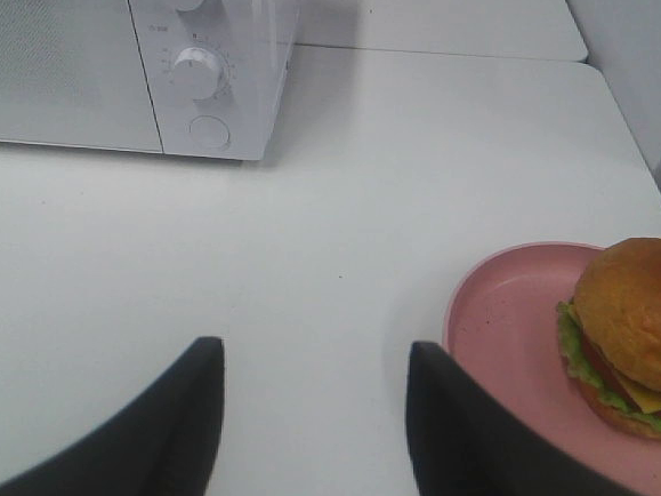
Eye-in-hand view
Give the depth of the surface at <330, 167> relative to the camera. 21.0in
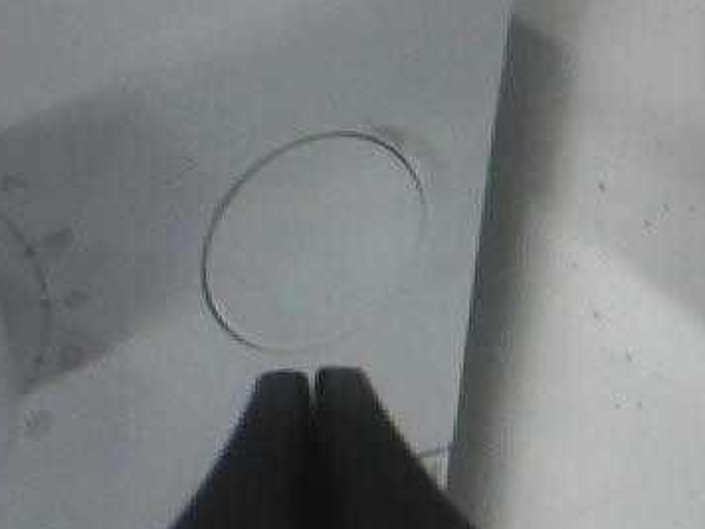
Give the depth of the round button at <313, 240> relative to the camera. 5.6in
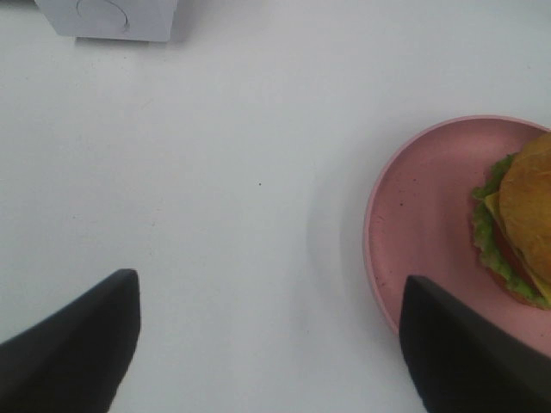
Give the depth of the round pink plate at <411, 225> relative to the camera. 12.3in
